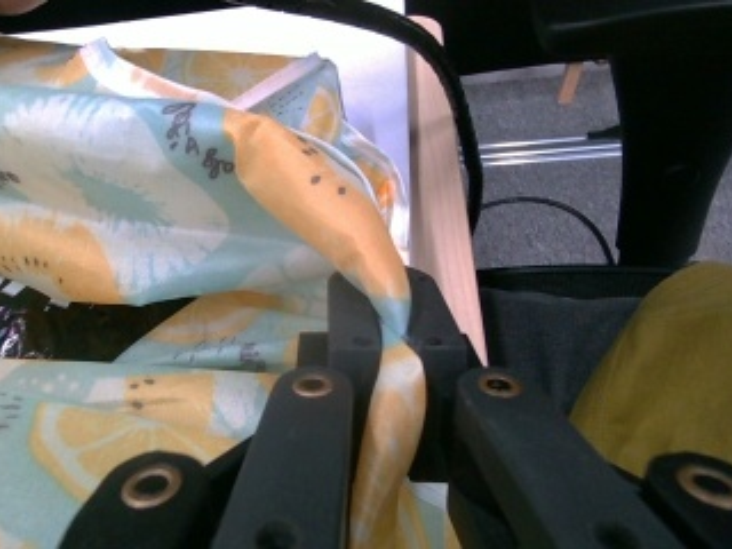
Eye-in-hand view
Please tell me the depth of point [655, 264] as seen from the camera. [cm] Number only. 46.4
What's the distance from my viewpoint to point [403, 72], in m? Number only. 0.324
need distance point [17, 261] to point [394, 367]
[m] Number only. 0.146
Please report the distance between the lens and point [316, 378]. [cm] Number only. 7.4
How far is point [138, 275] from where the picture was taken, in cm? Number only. 15.4
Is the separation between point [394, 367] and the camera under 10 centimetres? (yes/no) Yes.
